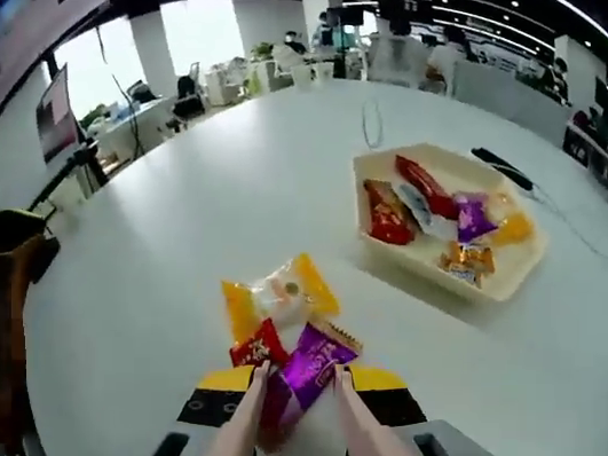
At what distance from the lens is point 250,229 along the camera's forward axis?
23.2cm

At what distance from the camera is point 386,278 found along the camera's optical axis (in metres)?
0.176

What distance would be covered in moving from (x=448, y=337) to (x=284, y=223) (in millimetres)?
174

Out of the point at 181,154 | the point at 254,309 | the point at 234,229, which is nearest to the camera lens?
the point at 254,309

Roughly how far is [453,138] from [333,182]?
291mm

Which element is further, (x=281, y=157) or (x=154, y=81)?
(x=154, y=81)

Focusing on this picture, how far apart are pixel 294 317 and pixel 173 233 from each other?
0.177m

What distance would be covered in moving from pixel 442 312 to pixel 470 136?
416 millimetres

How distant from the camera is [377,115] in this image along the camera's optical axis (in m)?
0.458

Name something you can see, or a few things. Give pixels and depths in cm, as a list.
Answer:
- purple-wrapped candy (310, 372): 12.0 cm
- big white table (160, 234): 24.6 cm
- yellow packet (277, 295): 15.5 cm
- cream tray (505, 270): 15.0 cm

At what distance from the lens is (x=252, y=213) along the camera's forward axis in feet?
0.819

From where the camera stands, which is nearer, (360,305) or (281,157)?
(360,305)

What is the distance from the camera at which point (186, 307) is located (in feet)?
0.568

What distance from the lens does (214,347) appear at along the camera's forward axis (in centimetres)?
14.7

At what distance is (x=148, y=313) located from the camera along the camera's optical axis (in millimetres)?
171

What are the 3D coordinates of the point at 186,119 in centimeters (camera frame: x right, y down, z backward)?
(-104.3, -100.1, -184.2)

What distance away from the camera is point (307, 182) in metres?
0.282

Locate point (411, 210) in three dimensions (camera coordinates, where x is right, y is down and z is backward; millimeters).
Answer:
(89, -16, -187)
